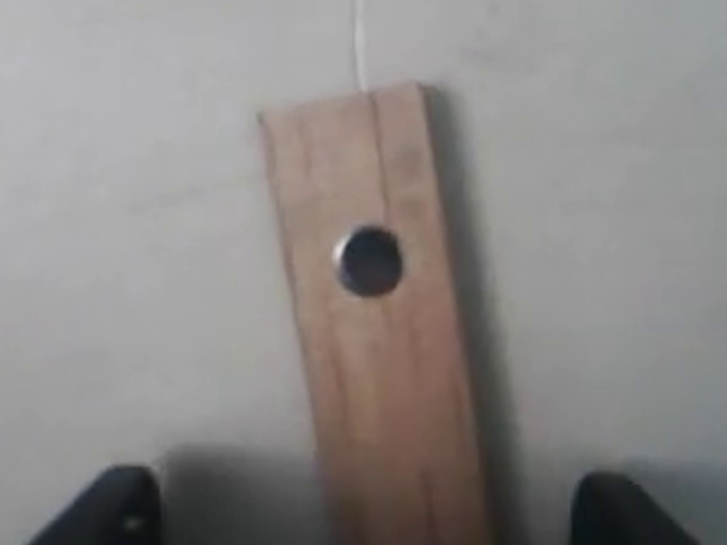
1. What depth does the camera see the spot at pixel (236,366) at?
approx. 0.127 m
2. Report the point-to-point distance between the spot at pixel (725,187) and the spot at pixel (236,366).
approx. 0.058 m
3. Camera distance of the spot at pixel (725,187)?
approx. 0.121 m
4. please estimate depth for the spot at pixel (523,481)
approx. 0.126 m
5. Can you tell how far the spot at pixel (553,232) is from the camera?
approx. 0.123 m
